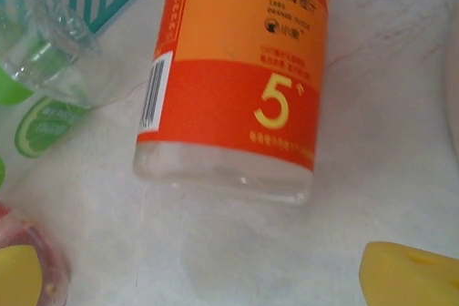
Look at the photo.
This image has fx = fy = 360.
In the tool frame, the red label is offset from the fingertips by 1.2 centimeters to the right, 5.3 centimeters up and 3.0 centimeters forward.
